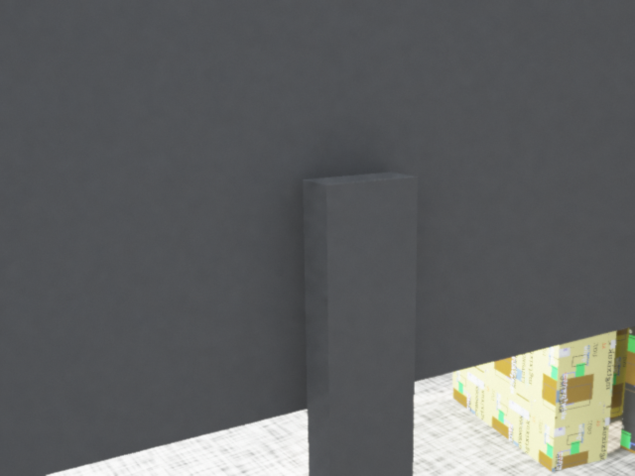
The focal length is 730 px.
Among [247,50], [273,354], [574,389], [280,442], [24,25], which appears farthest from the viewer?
[280,442]

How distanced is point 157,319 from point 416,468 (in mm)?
359

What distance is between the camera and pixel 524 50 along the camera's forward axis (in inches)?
17.17

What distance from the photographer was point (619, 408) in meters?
0.709

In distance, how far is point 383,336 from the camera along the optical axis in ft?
1.280

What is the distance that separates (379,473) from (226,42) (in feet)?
0.805

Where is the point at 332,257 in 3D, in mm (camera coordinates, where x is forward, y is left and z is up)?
(366, -8, -10)

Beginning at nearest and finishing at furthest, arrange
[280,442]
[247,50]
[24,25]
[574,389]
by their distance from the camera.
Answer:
[24,25], [247,50], [574,389], [280,442]

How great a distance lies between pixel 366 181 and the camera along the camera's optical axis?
0.367 m

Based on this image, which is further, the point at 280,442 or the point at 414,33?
the point at 280,442

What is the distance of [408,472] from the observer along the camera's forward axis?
41.7cm

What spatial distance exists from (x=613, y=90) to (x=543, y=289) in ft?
0.455

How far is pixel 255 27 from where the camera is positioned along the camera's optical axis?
1.155 feet

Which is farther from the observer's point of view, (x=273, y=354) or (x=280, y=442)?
(x=280, y=442)

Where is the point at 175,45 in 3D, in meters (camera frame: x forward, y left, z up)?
(0.335, 0.066, 0.089)

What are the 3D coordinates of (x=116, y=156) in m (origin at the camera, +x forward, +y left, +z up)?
(0.331, 0.091, 0.037)

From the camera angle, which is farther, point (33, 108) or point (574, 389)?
point (574, 389)

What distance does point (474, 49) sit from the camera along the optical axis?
1.372ft

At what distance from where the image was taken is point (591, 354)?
0.611m

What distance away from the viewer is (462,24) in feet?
1.349

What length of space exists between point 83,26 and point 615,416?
0.618m

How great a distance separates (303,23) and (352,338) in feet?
0.535

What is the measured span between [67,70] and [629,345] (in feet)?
1.732
